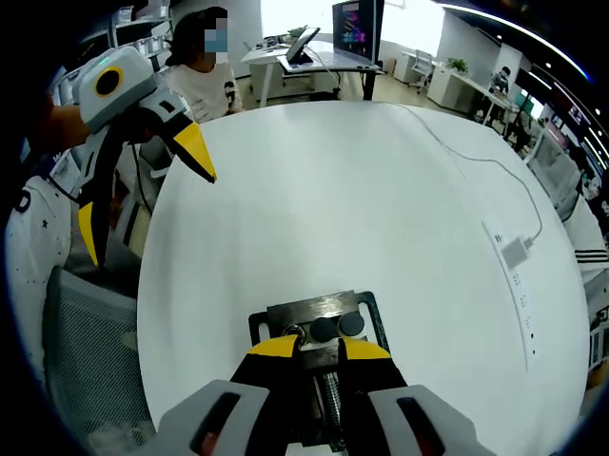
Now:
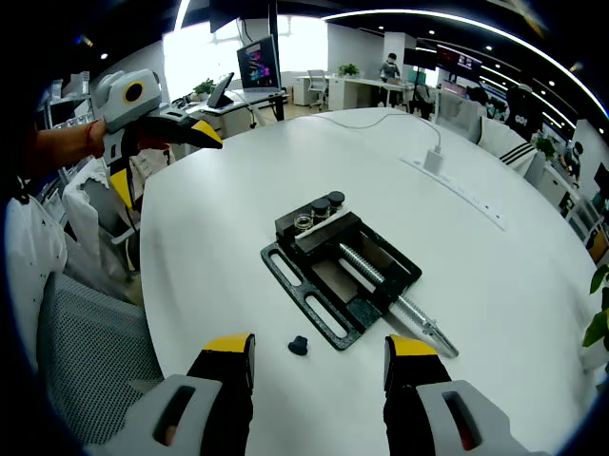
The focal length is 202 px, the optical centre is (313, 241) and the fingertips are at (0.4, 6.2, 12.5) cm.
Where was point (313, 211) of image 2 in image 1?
[309, 332]
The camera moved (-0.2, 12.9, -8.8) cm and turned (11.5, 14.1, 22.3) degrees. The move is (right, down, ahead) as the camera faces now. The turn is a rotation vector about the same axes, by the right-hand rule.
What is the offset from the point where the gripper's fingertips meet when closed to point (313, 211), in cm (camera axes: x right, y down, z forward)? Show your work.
Same point in image 1: (309, 332)
Lens distortion: small
With the camera's turn undone = (309, 332) rotated by (-11.5, -14.1, -22.3) degrees = (305, 391)
Parallax in y = 391 - 211 = 180 px
Pixels from centre = 391 - 241 = 150 px
Depth = (focal length * move down - pixels from centre * move ahead) / parallax = (202 * 12.9 - 150 * (-8.8)) / 180 = (2605.8 - (-1320)) / 180 = 3925.8 / 180 = 21.8 cm
Right of the camera = (x - centre x) * depth / focal length = (313 - 313) * 21.8 / 202 = 0.0 cm
Down from the camera = (y - centre y) * depth / focal length = (211 - 241) * 21.8 / 202 = -3.2 cm
From the fingertips = (right, down, depth) - fingertips = (0.0, -3.2, 21.8) - (0.4, 6.2, 12.5) = (-0.4, -9.4, 9.3) cm
Would the fingertips close on that exact spot? no
